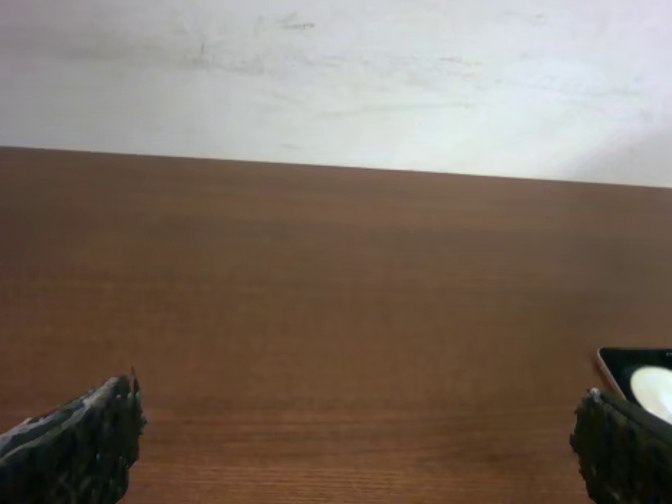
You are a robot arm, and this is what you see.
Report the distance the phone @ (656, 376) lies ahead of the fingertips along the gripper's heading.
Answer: Approx. 7.5 inches.
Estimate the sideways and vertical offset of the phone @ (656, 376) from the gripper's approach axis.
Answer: 8.2 inches to the right / 6.3 inches down.
